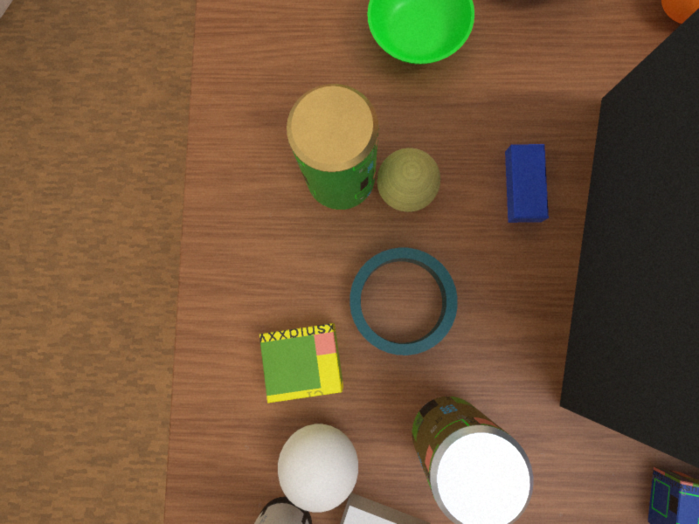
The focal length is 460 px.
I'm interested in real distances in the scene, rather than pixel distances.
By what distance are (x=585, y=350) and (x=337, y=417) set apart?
222 mm

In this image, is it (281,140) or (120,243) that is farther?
(120,243)

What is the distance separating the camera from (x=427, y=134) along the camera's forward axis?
44.7cm

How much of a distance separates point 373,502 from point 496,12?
0.484m

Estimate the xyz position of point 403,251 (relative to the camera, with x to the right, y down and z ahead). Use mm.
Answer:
(48, -9, 409)

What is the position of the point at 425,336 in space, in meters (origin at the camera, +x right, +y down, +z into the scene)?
(0.069, 0.067, 0.411)

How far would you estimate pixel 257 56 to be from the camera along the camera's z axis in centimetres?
46.3

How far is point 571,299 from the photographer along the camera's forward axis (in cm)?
42.3

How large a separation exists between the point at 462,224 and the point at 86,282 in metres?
1.126

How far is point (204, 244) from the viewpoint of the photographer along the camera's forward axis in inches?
17.34

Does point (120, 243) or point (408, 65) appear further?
point (120, 243)

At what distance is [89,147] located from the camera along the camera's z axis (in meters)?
1.263

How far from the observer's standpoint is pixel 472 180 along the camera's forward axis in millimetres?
440

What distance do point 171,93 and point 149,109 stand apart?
7.5 centimetres

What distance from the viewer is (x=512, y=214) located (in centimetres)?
41.9

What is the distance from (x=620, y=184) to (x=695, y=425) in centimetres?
20.3

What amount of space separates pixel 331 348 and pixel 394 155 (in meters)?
0.175

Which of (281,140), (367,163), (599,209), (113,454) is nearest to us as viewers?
(367,163)

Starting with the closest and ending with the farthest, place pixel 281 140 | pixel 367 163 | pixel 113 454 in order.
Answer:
1. pixel 367 163
2. pixel 281 140
3. pixel 113 454

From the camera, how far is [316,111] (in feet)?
1.066

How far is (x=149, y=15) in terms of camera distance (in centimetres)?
130.7

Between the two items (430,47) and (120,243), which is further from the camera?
(120,243)

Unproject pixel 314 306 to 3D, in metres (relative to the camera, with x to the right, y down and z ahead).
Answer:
(-0.033, 0.041, 0.430)
